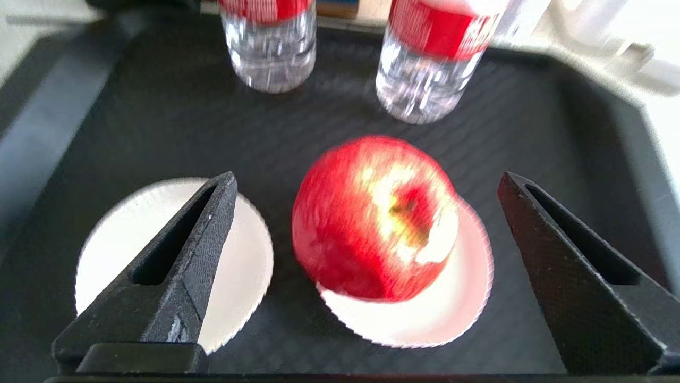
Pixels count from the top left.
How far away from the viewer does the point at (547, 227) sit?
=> Around 0.093 metres.
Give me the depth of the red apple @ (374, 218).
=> 0.134 metres from the camera.
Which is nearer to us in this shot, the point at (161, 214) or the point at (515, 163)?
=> It looks like the point at (161, 214) is nearer.
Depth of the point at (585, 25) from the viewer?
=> Approximately 0.306 metres.
